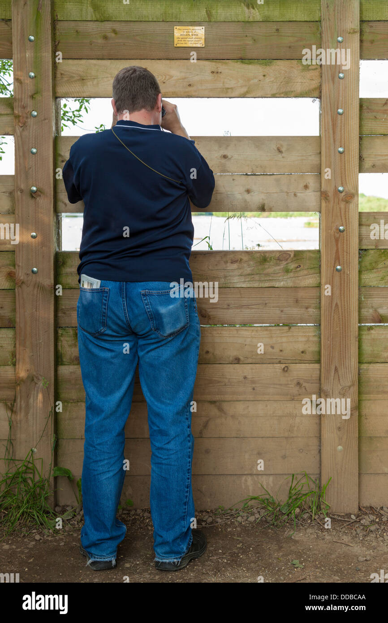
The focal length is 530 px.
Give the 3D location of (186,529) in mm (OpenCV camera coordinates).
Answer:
(-35, 970, 2387)

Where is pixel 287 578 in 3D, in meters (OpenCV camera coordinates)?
(0.41, 1.16, 2.32)

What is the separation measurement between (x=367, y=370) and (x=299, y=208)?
948mm

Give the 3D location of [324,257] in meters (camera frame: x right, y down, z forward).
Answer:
(0.68, -0.28, 2.81)

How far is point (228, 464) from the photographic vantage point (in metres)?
2.88

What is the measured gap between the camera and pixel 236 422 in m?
2.88

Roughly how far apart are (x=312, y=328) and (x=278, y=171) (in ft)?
2.78

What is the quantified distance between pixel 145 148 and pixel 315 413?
163 centimetres

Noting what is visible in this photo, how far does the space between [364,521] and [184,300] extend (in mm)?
1552

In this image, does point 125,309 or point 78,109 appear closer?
point 125,309

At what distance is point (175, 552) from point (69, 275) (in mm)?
1464

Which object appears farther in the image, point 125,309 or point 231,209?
point 231,209

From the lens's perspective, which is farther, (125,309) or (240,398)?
(240,398)

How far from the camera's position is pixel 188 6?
274cm

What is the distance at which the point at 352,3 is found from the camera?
2.73 metres

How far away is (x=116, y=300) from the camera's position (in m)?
2.25

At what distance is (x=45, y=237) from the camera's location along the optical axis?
2777 millimetres

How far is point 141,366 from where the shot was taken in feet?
7.77

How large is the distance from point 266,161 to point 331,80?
520 mm

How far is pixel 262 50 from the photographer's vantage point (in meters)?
2.76

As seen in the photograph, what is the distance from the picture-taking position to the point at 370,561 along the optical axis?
247 centimetres
